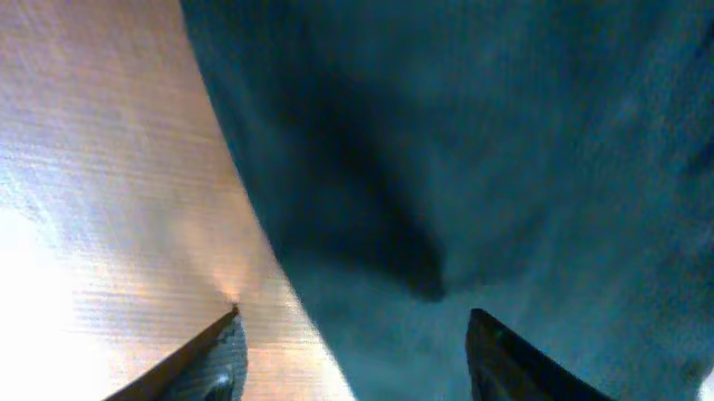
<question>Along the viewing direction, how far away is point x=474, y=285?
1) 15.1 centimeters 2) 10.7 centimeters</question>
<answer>2</answer>
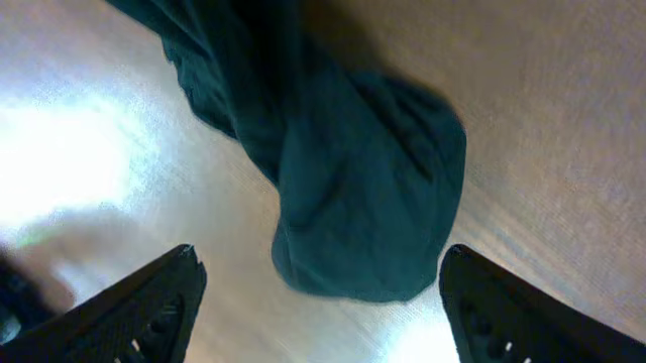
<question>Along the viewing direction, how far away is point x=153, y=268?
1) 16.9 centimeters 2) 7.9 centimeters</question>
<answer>2</answer>
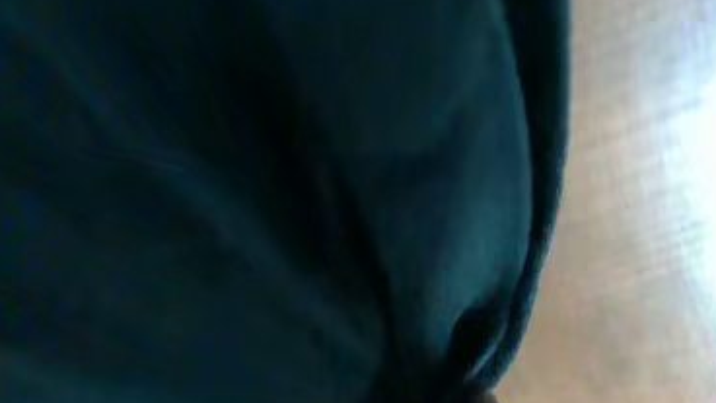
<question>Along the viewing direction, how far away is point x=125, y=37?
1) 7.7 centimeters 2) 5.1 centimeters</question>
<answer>1</answer>
